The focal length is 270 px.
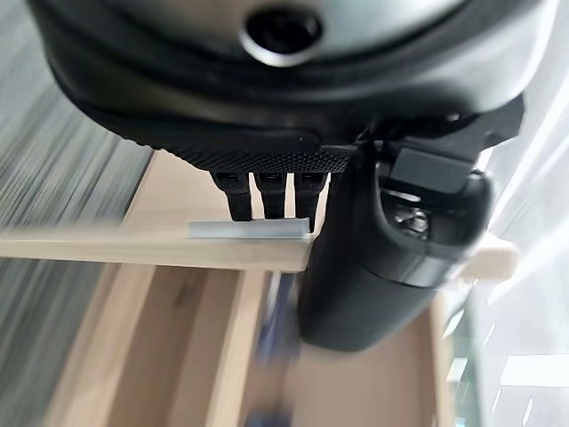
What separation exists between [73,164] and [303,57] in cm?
71.3

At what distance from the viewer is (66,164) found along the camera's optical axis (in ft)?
1.88

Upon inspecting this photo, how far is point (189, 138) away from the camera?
62mm

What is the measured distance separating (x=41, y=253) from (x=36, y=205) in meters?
0.52

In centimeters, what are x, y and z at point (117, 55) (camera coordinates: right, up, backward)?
(-2.9, 2.8, -4.4)

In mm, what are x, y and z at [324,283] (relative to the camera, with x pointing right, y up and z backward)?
(7, -14, -64)

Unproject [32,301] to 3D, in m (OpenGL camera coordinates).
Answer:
(-0.557, -0.160, -0.566)

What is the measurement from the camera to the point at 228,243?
14.7cm

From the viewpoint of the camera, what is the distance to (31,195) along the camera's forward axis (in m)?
0.56

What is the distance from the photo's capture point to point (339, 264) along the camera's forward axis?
0.196 ft

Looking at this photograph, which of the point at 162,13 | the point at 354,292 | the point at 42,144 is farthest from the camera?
the point at 42,144

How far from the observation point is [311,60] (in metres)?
0.04

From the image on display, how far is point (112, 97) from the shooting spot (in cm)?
5.2

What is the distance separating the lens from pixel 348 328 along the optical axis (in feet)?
0.22

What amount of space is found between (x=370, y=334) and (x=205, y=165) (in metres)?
0.07

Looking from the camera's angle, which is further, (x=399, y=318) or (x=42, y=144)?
(x=42, y=144)

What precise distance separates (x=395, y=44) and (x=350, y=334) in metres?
0.06

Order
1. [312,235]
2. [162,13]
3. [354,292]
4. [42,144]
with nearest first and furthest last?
[162,13] < [354,292] < [312,235] < [42,144]

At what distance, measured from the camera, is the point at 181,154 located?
0.08 meters

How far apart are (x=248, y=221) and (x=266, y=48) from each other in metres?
0.11

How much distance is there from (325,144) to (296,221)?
0.240ft

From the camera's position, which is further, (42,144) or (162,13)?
(42,144)

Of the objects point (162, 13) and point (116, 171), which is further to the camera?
point (116, 171)
